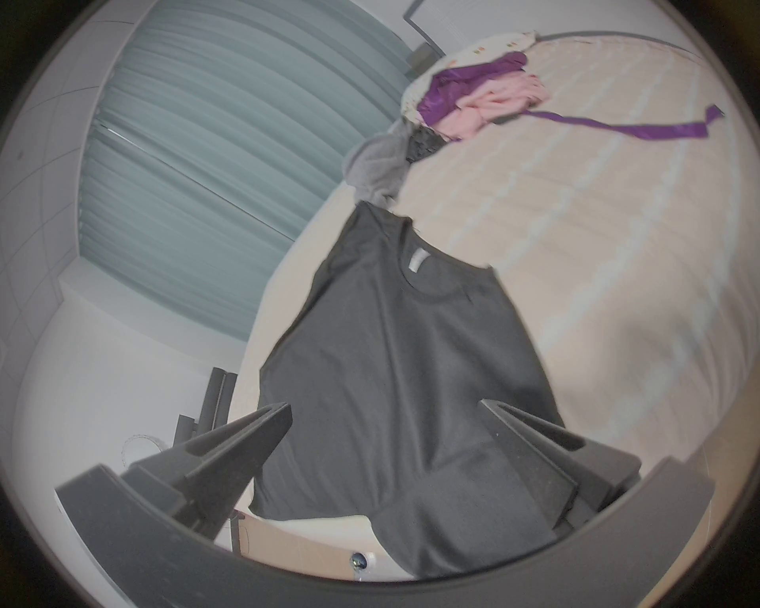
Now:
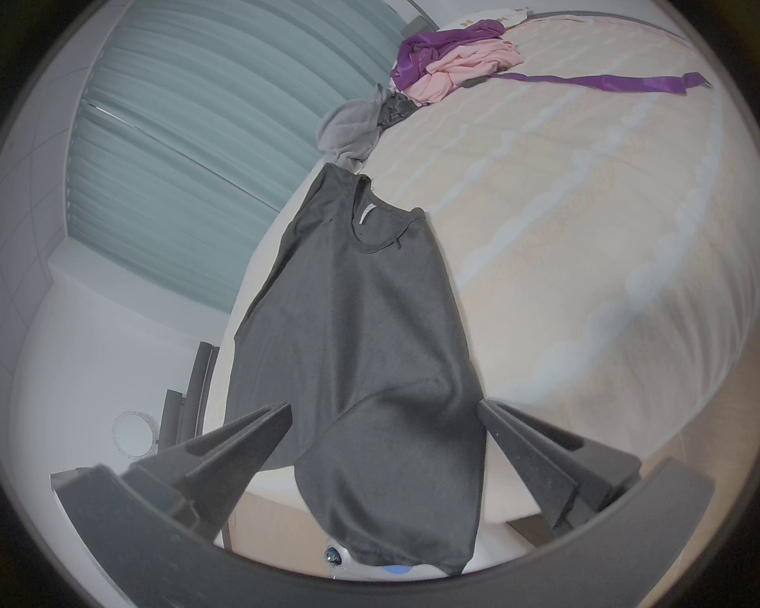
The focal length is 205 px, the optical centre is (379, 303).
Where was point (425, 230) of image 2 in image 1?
[498, 289]
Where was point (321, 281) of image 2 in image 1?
[374, 328]
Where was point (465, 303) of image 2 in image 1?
[549, 365]
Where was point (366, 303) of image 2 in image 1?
[440, 359]
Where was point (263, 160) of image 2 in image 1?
[277, 189]
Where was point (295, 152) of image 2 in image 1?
[309, 181]
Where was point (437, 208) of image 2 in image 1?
[505, 265]
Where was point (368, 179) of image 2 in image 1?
[410, 221]
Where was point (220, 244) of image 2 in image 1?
[234, 270]
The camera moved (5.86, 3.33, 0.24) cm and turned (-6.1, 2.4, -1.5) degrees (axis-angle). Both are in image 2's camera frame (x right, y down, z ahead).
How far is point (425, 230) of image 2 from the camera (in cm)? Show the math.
Same point in image 1: (498, 289)
Lens distortion: too large to triangulate
Estimated depth ≈ 16.3 cm
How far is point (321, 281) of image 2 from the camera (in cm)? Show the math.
Same point in image 1: (374, 328)
Lens distortion: small
Without the rotation = (374, 328) rotated by (6.1, -2.4, 1.5) degrees = (365, 306)
Disparity in x = 365 - 321 = 44 px
Pixels from centre = 365 - 379 = -14 px
Depth = (focal length × move right - pixels from centre × move ahead) / disparity = (205 × 5.86 - (-14) × 0.24) / 44 = (1201.3 - (-3.36)) / 44 = 1204.66 / 44 = 27.4 cm
